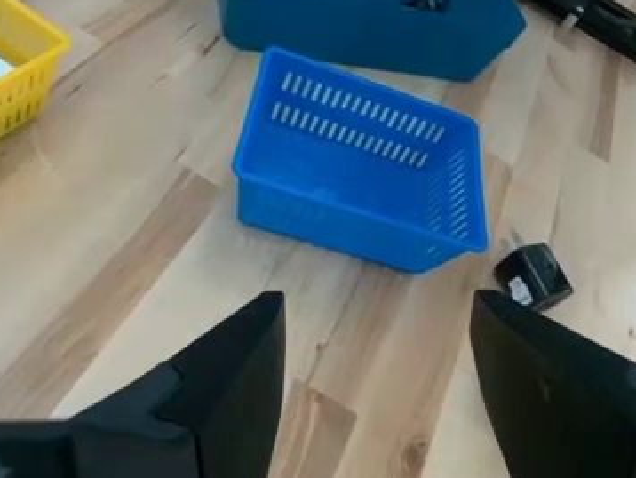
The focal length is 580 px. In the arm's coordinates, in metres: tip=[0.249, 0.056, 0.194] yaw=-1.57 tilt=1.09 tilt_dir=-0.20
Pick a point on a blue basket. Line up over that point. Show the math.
Blue basket: pixel (365, 185)
Going straight down, the gripper lands: below the picture
Gap right in the picture: about 0.082 m
Gap up in the picture: about 0.224 m
Picture right, in the arm's axes = (cos(yaw), sin(yaw)) = (cos(-1.57), sin(-1.57)) = (0.001, -1.000)
Picture up, in the arm's axes = (-sin(yaw), cos(yaw)) = (1.000, 0.001)
Move = gap right * picture right + gap up * picture up = 0.082 * (0.001, -1.000) + 0.224 * (1.000, 0.001) = (0.224, -0.082) m
New position = tip + move = (0.249, 0.056) + (0.224, -0.082) = (0.473, -0.026) m
Length of the move = sqrt(0.224^2 + (-0.082)^2) = 0.239 m
Lined up already (within 0.02 m)? 0.239 >= 0.02, so no
